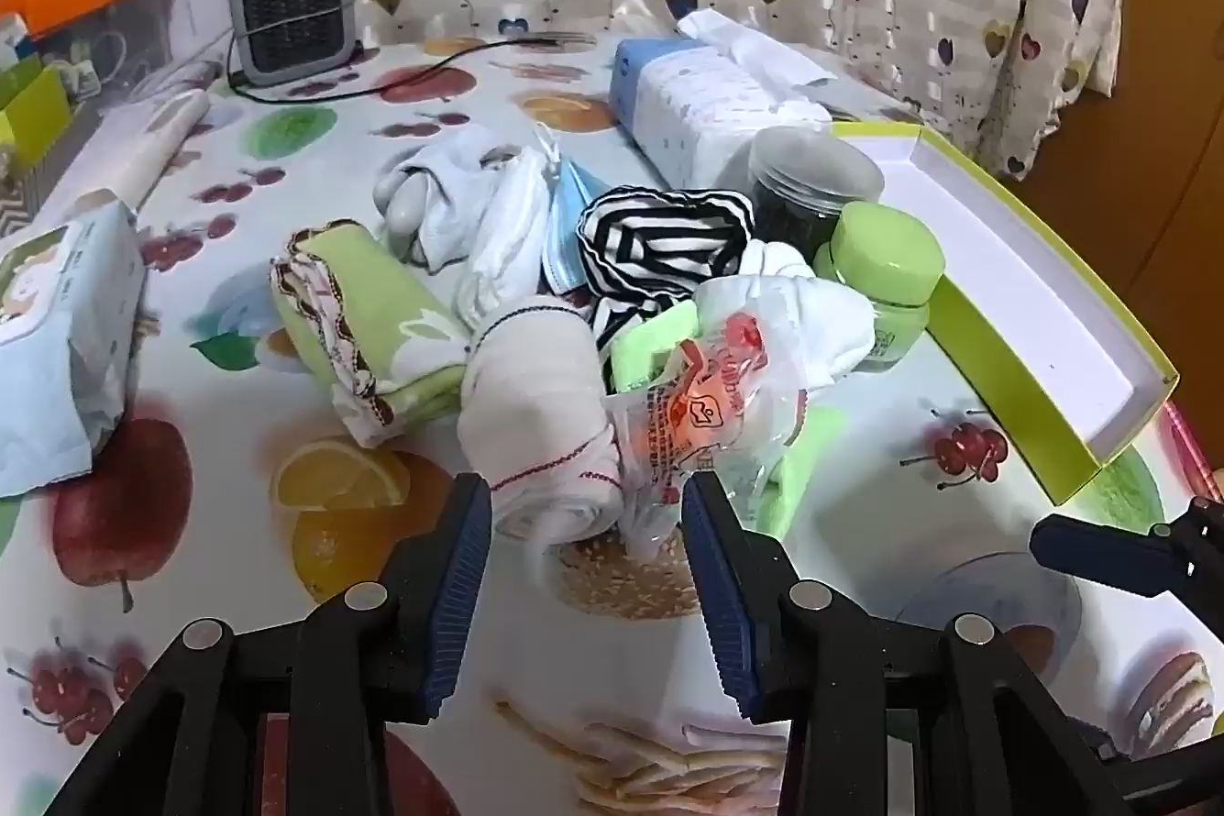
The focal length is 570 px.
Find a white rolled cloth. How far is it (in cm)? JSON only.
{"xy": [540, 425], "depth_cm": 15.7}
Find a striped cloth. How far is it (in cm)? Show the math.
Position in the image: (659, 251)
Edges: (585, 279), (742, 194)
Span in pixels = √((742 − 585)² + (279 − 194)²) = 179 px
Physical span ≈ 7.4 cm
Depth = focal length × physical span ÷ span in pixels = 570 × 7.4 ÷ 179 = 23.6 cm
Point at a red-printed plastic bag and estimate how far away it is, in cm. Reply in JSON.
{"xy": [705, 398], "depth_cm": 16.7}
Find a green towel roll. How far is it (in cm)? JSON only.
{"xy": [375, 315], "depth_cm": 19.9}
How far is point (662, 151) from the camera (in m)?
0.31
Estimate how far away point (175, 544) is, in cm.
16.0
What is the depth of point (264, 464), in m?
0.19
